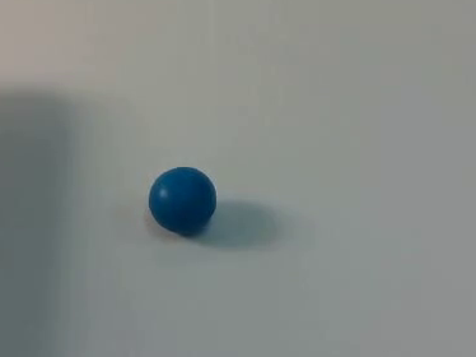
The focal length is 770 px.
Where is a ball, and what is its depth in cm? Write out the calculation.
Pixel: (182, 199)
Edge pixels: (168, 229), (198, 169)
Size in pixels = sqrt((198 - 168)**2 + (229 - 169)**2) = 67 px
True size ~ 4.4 cm
Distance = focal length * true size / size in pixels = 770 * 4.4 / 67 = 50.6 cm
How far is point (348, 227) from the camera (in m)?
0.526
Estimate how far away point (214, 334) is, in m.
0.466
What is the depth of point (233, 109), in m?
0.606
